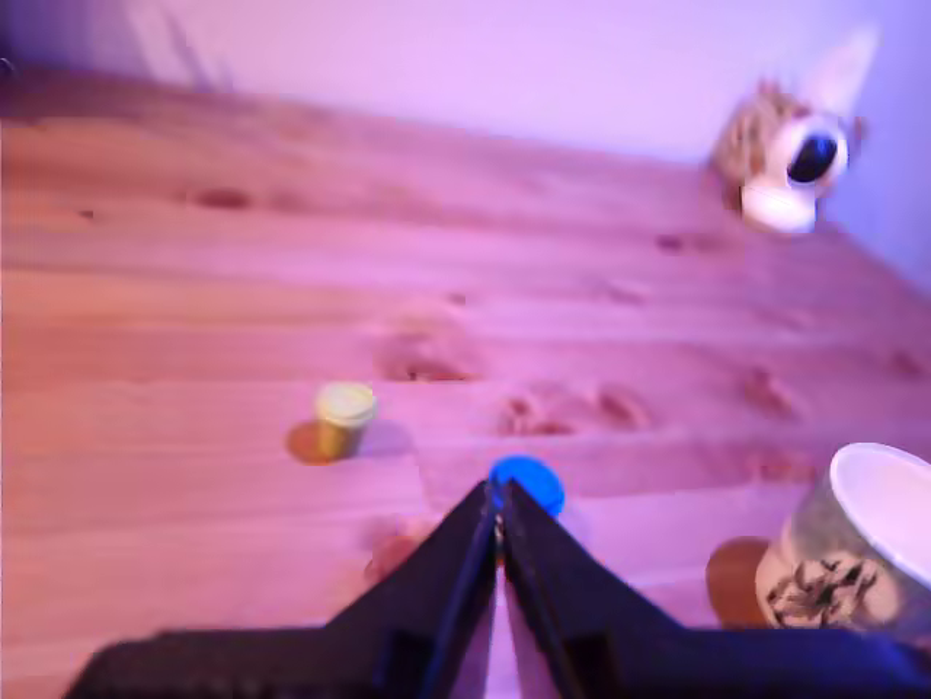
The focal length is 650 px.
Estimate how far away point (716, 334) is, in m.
0.536
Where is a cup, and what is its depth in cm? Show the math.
Pixel: (344, 404)
Edge pixels: (346, 382), (346, 456)
Span in the image = 456 - 382 = 74 px
Physical span ≈ 3.9 cm
Depth = focal length * physical span / span in the image = 650 * 3.9 / 74 = 34.3 cm
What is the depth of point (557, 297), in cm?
51.6
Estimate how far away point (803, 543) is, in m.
0.306
